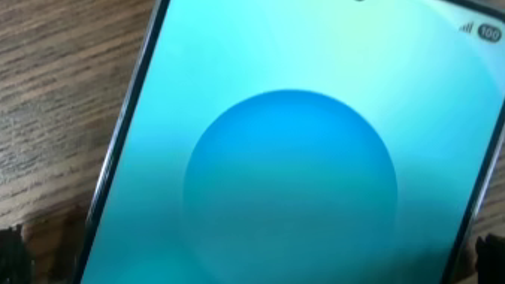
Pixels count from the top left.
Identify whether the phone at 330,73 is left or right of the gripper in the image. right
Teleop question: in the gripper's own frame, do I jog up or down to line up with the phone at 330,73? up
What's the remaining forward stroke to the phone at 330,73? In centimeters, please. 1.4 cm
